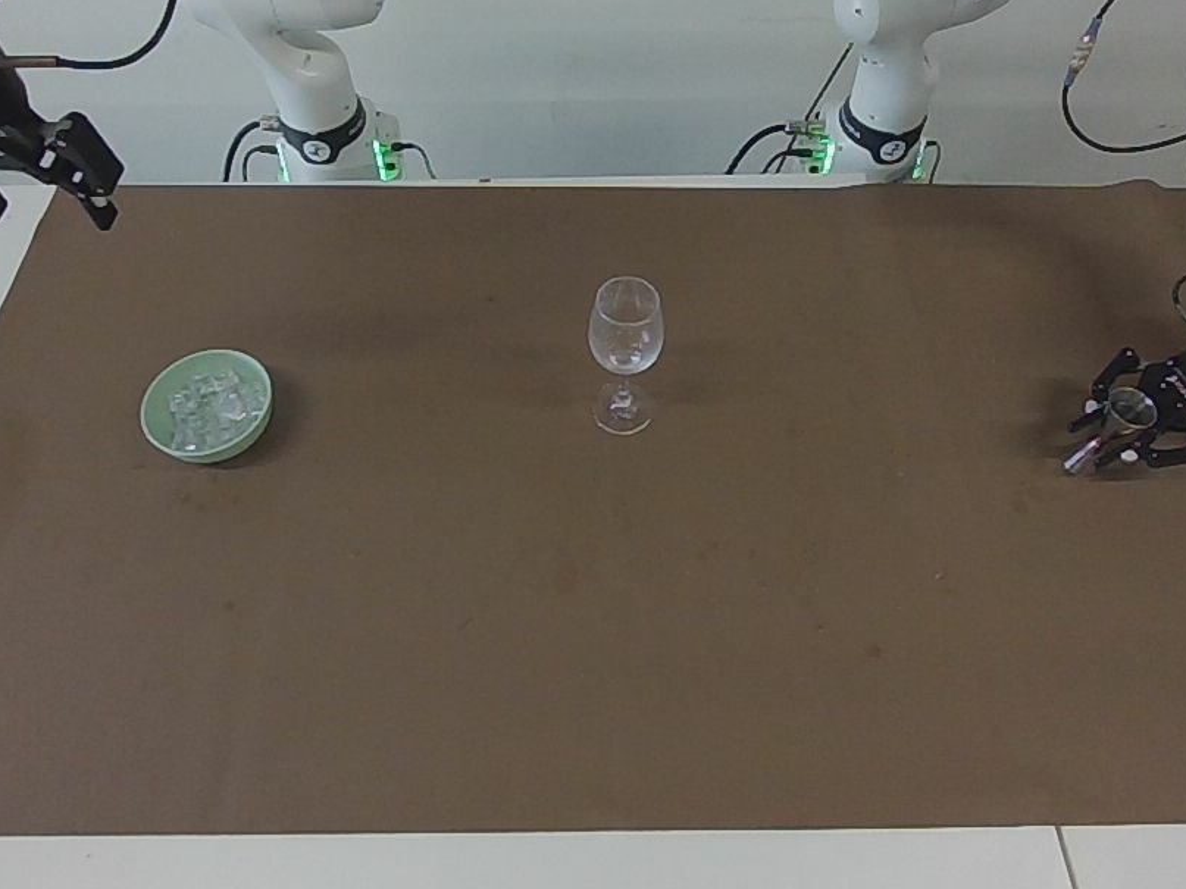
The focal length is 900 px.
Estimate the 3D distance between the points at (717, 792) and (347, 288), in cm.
71.9
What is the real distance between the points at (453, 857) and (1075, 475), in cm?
74.7
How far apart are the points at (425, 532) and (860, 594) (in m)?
0.452
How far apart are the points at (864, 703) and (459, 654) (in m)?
0.388
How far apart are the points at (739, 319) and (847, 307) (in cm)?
13.9
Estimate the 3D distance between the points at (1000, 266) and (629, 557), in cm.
63.2
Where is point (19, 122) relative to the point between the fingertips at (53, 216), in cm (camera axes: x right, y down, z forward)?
3.7, -4.9, -9.9
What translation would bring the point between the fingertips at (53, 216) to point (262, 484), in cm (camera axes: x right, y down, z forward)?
7.0, 24.8, 25.2
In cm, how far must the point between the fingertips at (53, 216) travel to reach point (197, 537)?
36.7
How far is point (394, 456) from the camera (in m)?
0.994
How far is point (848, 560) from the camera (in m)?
0.935
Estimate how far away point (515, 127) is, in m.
1.941
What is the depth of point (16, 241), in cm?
116.9
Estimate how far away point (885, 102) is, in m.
1.250
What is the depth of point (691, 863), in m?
0.771
